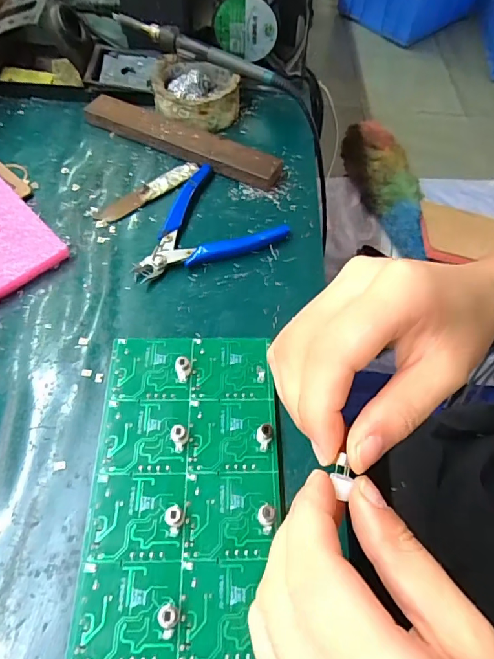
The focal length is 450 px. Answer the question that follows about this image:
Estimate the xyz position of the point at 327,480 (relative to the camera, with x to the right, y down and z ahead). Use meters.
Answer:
(0.029, 0.054, 0.164)

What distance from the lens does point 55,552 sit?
0.25 metres

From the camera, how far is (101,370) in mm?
305

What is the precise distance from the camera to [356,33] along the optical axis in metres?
2.40

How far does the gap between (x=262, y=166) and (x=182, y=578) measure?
321 millimetres

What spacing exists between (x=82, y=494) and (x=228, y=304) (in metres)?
0.16

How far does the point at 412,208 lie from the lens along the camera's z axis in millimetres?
845

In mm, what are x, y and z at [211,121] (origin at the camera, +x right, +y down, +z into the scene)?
(-35, -203, 435)

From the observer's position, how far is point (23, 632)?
23.1 cm

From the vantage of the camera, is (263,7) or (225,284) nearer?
(225,284)

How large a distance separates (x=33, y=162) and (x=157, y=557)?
14.02 inches

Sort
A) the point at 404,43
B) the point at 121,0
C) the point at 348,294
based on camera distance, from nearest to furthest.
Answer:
1. the point at 348,294
2. the point at 121,0
3. the point at 404,43

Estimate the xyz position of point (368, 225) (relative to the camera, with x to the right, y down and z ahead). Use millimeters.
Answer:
(240, -206, 884)

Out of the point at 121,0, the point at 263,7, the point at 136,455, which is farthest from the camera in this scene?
the point at 121,0

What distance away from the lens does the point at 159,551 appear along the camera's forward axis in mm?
243

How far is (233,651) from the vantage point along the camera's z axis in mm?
222

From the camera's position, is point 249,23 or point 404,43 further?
point 404,43

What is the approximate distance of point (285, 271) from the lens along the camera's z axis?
13.89 inches

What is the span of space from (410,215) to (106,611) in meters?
0.80

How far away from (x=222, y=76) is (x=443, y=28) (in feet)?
7.75

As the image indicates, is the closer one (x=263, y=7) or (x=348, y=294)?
(x=348, y=294)

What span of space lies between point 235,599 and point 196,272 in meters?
0.22

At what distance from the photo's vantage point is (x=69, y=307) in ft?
1.09
